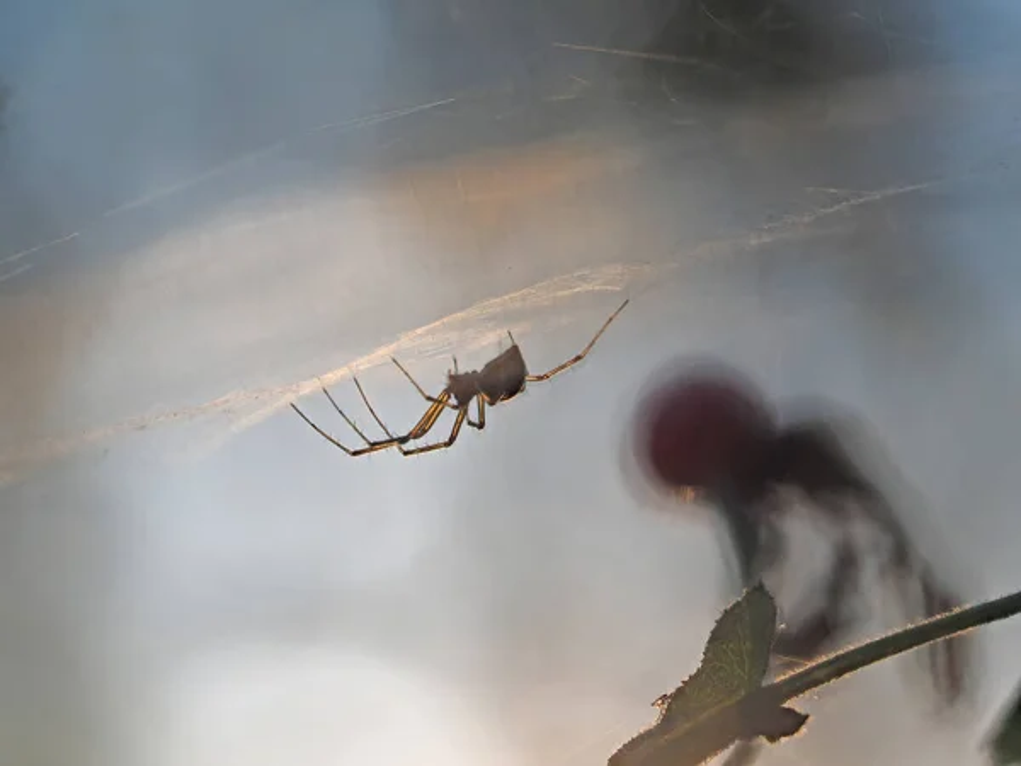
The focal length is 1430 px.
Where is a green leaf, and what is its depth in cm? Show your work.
Position in the image: (727, 659)
Opposite edges: (676, 724), (771, 596)
Size in pixels = √((771 - 676)² + (724 - 596)²) = 159 px
Actual size ≈ 1.1 cm
Distance from the camera = focal length × actual size / size in pixels = 1430 × 1.1 / 159 = 9.9 cm
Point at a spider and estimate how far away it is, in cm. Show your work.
Position in the image: (455, 399)
Opposite edges: (332, 443), (628, 300)
Size in pixels = √((628 - 332)² + (443 - 300)²) = 329 px
Actual size ≈ 2.3 cm
Distance from the camera = focal length × actual size / size in pixels = 1430 × 2.3 / 329 = 10.0 cm
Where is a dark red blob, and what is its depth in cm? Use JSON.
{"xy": [700, 428], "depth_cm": 10.1}
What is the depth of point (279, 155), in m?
0.103
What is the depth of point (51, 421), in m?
0.102
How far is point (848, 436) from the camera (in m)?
0.100
